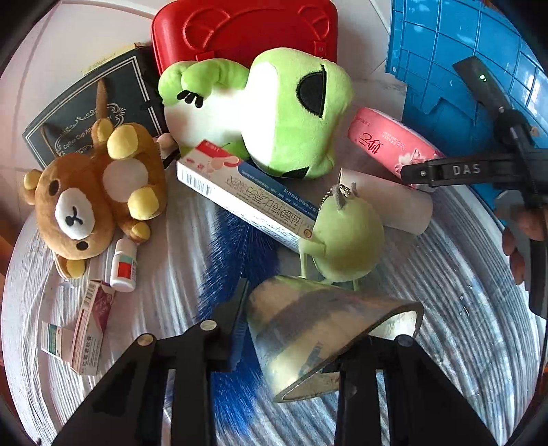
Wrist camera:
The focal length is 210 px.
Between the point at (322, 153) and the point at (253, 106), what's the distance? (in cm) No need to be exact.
Approx. 7 centimetres
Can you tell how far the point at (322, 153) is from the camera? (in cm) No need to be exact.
Approx. 18 centimetres
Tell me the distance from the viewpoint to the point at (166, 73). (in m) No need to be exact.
Approx. 0.14 metres
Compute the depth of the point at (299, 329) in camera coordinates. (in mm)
Approx. 75 millimetres
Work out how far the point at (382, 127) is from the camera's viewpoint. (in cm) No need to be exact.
Approx. 19 centimetres
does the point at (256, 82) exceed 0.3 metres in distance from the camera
No
